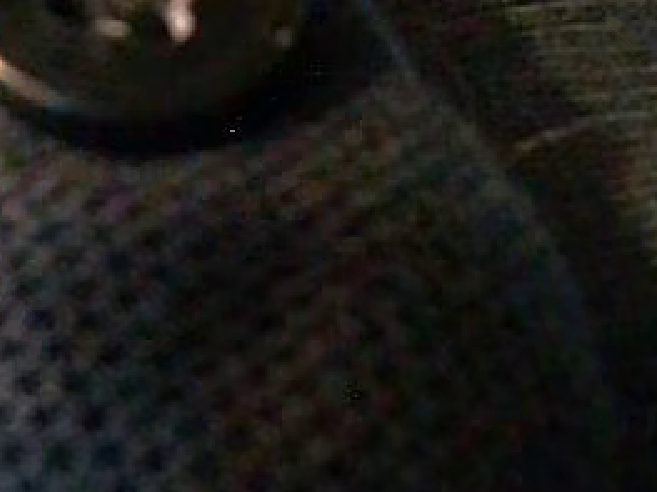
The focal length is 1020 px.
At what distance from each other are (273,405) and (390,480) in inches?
0.40

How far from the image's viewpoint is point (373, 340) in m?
0.078

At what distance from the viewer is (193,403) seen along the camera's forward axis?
7.3cm

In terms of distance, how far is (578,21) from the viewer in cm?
7.0

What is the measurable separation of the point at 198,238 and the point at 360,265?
0.041 feet

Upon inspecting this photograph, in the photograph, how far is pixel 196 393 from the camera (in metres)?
0.074

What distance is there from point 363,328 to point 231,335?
0.010 m

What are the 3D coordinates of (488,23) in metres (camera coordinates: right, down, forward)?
(0.011, -0.016, 0.071)

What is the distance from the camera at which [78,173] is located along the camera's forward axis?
72 millimetres

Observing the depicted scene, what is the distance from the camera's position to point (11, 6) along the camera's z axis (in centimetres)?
6.4

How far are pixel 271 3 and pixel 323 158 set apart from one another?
1.2cm

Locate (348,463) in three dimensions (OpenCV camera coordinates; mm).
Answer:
(1, 16, 75)

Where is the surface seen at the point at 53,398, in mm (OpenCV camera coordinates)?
(-19, 11, 70)

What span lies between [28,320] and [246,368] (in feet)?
0.053

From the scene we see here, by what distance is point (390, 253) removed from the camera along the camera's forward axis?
0.078 meters

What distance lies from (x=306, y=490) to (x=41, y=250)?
0.026 metres

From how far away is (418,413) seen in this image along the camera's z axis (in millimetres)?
78

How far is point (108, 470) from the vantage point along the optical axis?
0.233 ft
